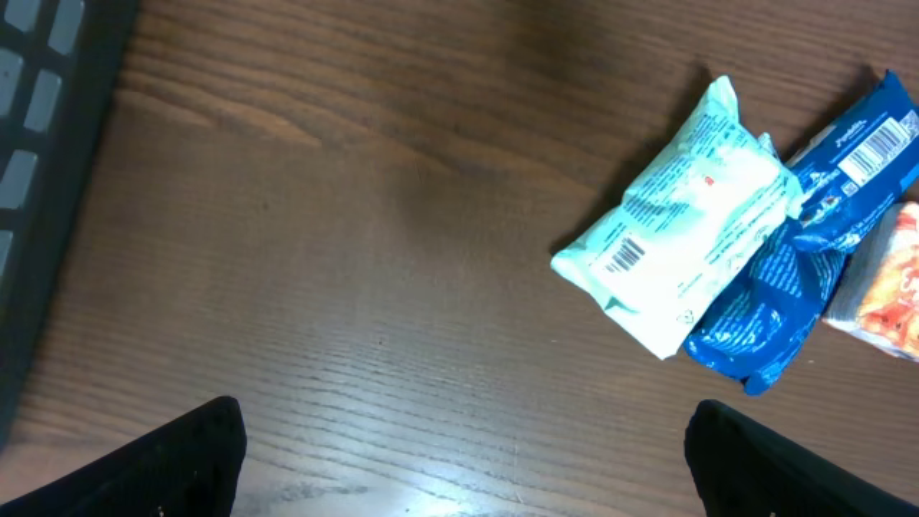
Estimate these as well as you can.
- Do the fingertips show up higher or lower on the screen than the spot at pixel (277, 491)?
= Higher
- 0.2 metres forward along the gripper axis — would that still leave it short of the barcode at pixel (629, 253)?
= No
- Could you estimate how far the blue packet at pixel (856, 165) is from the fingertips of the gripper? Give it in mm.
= 264
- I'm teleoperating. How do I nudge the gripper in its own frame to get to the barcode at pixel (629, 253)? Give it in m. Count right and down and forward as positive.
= +0.086, +0.031, +0.146
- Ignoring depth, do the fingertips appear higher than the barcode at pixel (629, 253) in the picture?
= No
